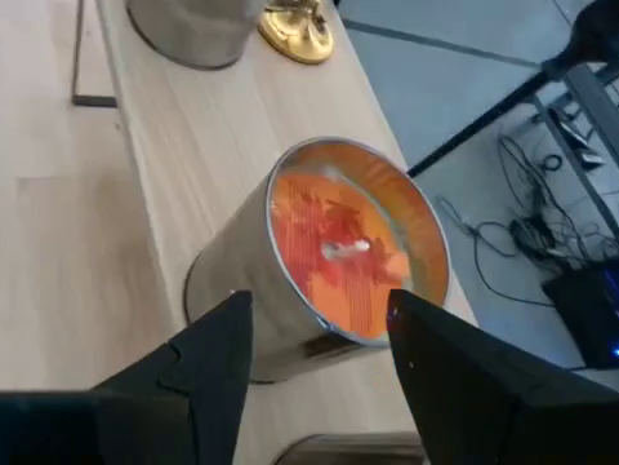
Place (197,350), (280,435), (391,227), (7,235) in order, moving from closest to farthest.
(197,350)
(391,227)
(280,435)
(7,235)

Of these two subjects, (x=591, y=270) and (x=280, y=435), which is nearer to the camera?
(x=280, y=435)

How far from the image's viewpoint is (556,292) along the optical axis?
221.7 centimetres

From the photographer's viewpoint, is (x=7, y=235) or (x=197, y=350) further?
(x=7, y=235)

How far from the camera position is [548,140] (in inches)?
116.76

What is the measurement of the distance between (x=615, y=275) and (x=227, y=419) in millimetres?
2410

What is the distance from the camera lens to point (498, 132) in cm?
273.5

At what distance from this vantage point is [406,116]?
2301 mm

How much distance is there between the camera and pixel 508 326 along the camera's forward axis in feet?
6.469

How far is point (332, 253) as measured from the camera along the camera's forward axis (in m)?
0.140

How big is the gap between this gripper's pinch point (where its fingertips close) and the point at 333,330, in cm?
1.5

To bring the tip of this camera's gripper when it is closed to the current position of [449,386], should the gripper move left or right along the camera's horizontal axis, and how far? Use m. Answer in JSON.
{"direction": "right", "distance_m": 0.022}

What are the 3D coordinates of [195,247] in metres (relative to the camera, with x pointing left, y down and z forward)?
(0.056, 0.007, 0.203)

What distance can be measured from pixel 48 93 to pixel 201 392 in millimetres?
389

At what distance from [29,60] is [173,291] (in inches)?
12.16

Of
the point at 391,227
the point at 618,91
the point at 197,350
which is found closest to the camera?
the point at 197,350

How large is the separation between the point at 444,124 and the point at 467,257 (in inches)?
33.33

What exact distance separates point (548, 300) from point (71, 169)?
238.9 centimetres

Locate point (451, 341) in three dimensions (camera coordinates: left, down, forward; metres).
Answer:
(-0.025, 0.019, 0.077)

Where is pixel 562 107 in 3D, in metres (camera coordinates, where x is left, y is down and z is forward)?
(-1.646, -0.813, 2.851)

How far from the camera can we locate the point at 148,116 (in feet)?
0.721

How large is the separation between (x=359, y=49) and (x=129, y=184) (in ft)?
7.381

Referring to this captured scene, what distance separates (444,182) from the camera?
220.5 centimetres

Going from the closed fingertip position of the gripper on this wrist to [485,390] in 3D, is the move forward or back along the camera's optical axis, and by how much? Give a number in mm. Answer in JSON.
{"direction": "back", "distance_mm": 43}

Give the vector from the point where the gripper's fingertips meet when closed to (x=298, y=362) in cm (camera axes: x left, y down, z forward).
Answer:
(0.7, 2.7, 4.2)

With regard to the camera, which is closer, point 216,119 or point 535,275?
point 216,119

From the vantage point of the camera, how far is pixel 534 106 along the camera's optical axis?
3.071 m
